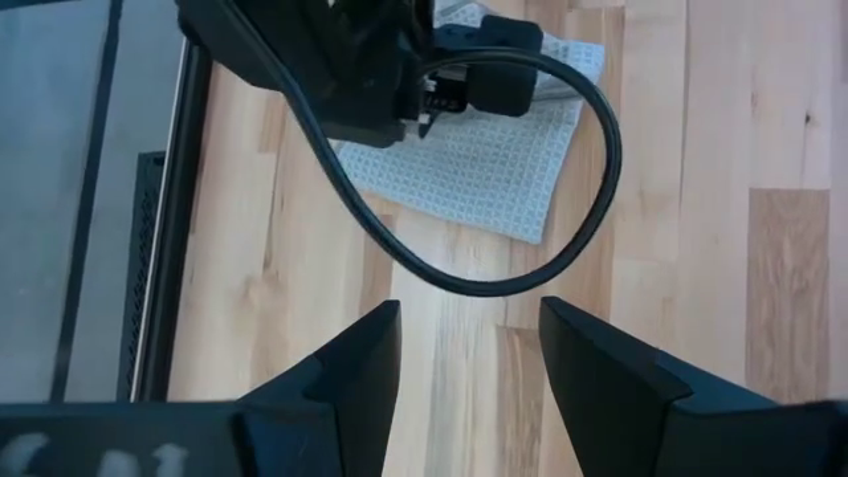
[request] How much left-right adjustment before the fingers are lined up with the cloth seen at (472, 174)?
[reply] Right 0.026 m.
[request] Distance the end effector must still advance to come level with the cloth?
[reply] 0.257 m.
